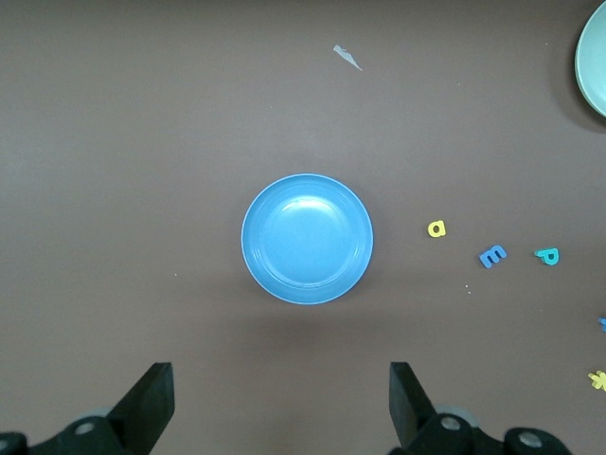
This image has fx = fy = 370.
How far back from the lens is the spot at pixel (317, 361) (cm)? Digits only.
59.3
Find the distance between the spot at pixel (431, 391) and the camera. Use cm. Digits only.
59.1
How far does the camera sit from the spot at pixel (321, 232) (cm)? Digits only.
56.8
